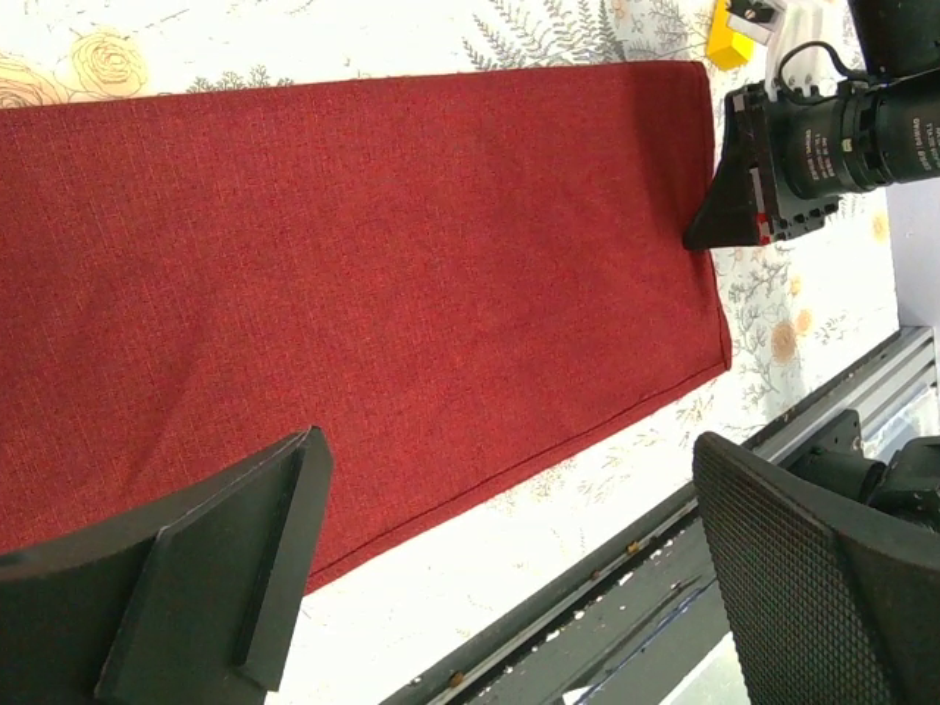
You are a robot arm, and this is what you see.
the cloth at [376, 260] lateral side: left
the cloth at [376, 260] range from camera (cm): 33.9
